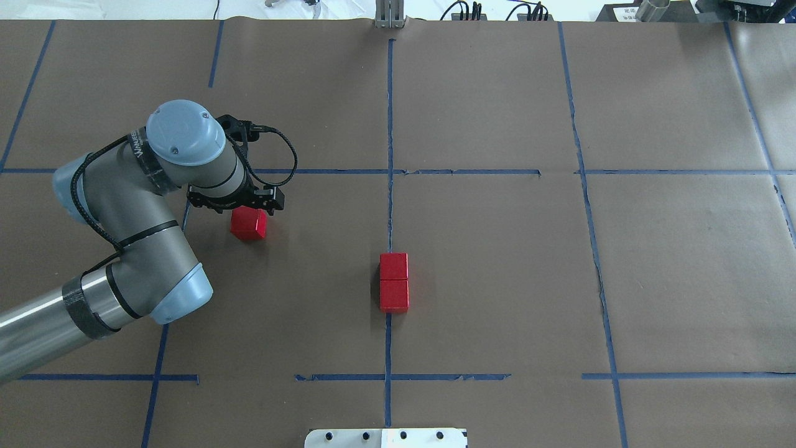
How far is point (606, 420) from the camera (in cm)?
73.4
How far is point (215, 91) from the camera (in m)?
0.968
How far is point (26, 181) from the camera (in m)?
0.881
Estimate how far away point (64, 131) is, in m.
0.928
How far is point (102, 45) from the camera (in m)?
1.009
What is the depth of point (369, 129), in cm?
93.4
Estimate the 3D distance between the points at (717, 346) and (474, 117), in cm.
63.0
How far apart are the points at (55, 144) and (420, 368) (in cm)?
87.7
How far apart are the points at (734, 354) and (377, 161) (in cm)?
75.2
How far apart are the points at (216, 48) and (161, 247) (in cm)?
66.2
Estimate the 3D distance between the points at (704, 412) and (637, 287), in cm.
22.8
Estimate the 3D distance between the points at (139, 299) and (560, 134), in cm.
82.5
